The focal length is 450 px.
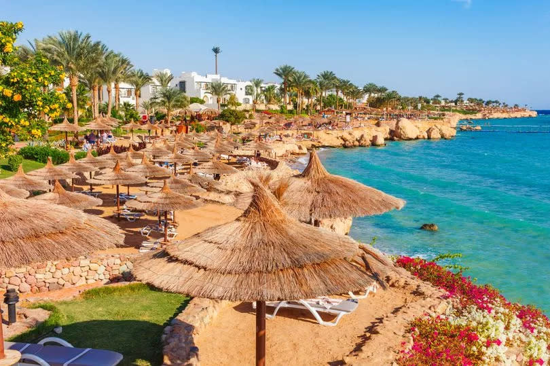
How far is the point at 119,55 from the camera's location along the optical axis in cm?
5147

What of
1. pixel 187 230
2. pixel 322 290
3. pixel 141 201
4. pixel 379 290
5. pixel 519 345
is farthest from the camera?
pixel 187 230

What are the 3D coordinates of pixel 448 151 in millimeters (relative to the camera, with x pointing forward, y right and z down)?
(72875, 28038, -5048)

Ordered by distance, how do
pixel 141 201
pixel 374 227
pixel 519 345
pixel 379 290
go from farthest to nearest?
1. pixel 374 227
2. pixel 141 201
3. pixel 379 290
4. pixel 519 345

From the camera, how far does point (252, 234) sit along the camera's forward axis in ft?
19.4

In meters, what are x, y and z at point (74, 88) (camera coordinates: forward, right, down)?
(37.91, -16.87, -7.93)

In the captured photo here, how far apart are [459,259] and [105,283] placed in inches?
570

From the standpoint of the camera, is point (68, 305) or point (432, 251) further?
point (432, 251)

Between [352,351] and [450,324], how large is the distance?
2346 mm

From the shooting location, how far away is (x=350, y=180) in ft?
39.4

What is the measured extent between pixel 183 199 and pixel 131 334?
673 cm

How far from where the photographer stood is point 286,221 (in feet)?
20.4

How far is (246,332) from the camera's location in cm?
968

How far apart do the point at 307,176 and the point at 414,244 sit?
12.1 metres

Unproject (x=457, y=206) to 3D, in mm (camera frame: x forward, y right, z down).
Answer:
(31312, 12660, 1603)

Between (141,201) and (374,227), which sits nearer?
(141,201)

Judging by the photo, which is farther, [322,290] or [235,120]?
[235,120]

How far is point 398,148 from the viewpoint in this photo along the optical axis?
73188 mm

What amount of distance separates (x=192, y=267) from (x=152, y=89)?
73.1 meters

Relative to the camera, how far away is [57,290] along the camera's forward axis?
12172mm

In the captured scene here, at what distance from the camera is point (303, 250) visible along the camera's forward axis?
5.72 metres

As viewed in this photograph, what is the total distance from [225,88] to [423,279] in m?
63.5

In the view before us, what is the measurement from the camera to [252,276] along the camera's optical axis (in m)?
5.46
